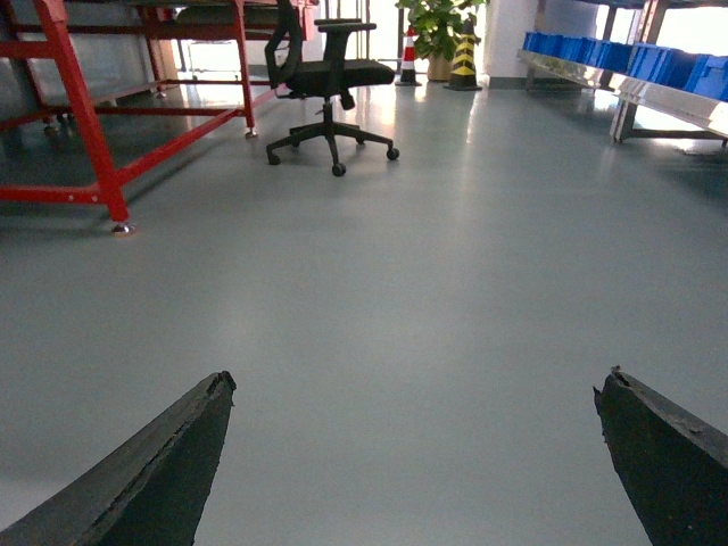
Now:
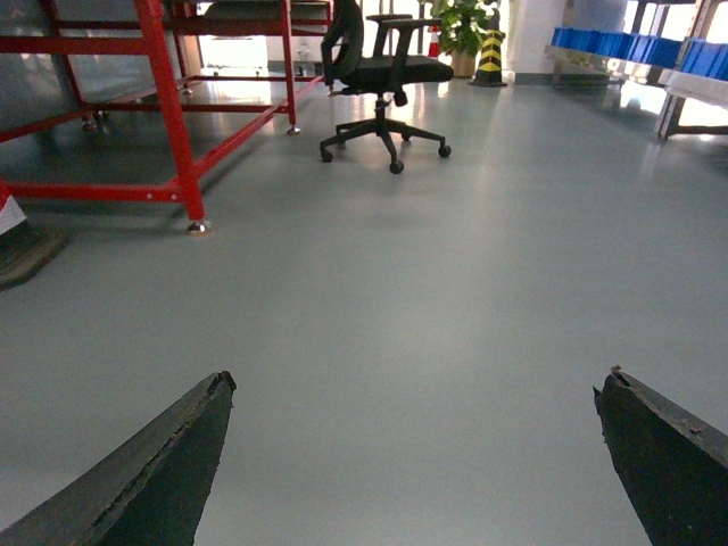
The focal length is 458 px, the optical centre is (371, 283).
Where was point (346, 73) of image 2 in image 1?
[286, 77]
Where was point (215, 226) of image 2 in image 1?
[141, 228]
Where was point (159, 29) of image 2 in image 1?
[65, 32]
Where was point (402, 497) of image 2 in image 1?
[228, 492]
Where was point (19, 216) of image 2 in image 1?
out of view
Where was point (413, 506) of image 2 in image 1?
[236, 501]
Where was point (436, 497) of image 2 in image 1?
[261, 492]
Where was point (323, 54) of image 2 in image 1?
[267, 57]
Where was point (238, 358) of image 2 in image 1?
[116, 356]
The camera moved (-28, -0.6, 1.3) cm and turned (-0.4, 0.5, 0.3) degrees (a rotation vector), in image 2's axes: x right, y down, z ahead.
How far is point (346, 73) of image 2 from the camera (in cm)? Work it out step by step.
Match in image 1: (286, 77)
Lens distortion: small
Corrected for the turn = (286, 77) rotated by (0.4, -0.5, -0.3) degrees = (280, 73)
Parallax in x = 280 - 346 = -66 px
Pixels from centre = 280 - 371 = -91 px
Depth = (focal length * move right - pixels from centre * move ahead) / parallax = (458 * (-28) - (-91) * 1.3) / (-66) = (-12824 - (-118.3)) / (-66) = -12705.7 / (-66) = 192.5 cm
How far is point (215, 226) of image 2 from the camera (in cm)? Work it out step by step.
Match in image 1: (141, 228)
Lens distortion: small
Corrected for the turn = (141, 228) rotated by (0.4, -0.5, -0.3) degrees = (135, 226)
Parallax in x = 135 - 215 = -80 px
Pixels from centre = 135 - 371 = -236 px
Depth = (focal length * move right - pixels from centre * move ahead) / parallax = (458 * (-28) - (-236) * 1.3) / (-80) = (-12824 - (-306.8)) / (-80) = -12517.2 / (-80) = 156.5 cm
